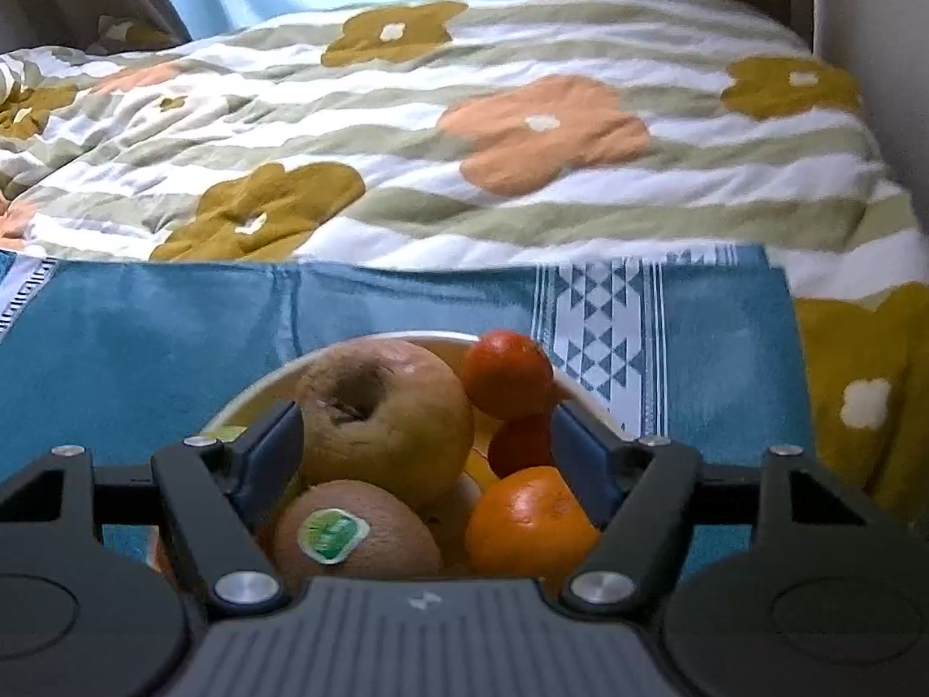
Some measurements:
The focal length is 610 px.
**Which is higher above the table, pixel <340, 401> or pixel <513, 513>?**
pixel <340, 401>

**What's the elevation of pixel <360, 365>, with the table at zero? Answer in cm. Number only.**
6.5

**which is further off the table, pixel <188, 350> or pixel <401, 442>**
pixel <401, 442>

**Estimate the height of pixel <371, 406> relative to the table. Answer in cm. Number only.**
5.9

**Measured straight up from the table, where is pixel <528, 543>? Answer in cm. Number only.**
4.1

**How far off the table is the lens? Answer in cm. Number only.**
23.8

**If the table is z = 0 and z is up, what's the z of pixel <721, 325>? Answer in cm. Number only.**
0.0

